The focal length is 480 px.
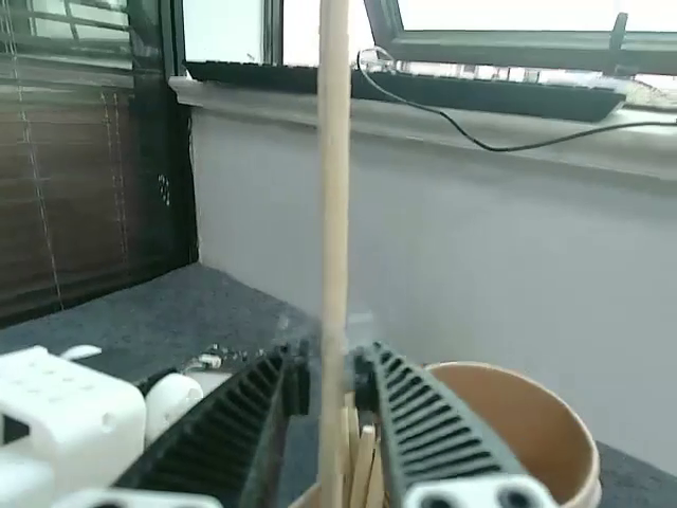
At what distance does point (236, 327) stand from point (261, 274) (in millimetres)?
97

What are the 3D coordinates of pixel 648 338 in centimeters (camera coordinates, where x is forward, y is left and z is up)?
(36.6, -22.8, -6.4)

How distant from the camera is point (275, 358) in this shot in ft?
0.373

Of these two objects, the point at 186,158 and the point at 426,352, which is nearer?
the point at 426,352

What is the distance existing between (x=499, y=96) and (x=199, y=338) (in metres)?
0.398

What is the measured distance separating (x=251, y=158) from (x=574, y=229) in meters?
0.380

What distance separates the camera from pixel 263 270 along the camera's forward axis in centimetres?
63.4

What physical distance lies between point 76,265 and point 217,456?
23.33 inches

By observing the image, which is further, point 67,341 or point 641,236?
point 67,341

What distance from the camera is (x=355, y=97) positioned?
447 millimetres

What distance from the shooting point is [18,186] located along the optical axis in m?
0.519

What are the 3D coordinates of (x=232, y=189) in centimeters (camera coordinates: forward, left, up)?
(63.0, 15.7, 8.5)

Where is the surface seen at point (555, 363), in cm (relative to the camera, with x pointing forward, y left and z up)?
(41.8, -17.9, -9.5)

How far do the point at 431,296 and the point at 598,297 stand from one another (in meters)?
0.153

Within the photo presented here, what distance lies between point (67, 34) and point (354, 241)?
38.5 cm

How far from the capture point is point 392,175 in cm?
46.8

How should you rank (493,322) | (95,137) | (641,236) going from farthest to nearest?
(95,137) > (493,322) > (641,236)

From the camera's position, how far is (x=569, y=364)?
1.347 ft

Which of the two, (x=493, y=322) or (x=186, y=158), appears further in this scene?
(x=186, y=158)

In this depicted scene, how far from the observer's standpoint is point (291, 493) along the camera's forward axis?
36.0cm

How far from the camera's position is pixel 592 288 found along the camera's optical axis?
1.251 ft

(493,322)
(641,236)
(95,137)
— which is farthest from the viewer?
(95,137)

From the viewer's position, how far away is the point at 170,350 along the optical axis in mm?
512
